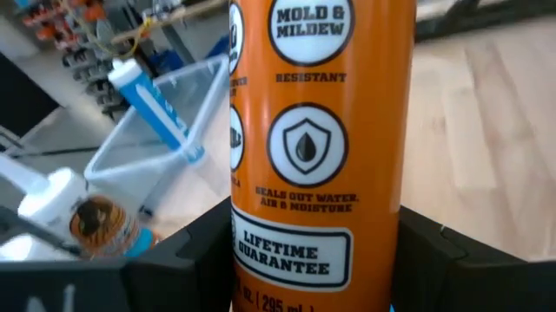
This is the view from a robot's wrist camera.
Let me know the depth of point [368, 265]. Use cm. 7 centimetres
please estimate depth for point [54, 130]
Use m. 3.81 metres
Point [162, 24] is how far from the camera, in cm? 215 centimetres
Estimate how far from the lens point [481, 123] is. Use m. 0.38 metres
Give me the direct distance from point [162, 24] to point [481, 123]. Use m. 2.35 metres
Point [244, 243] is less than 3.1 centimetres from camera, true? no
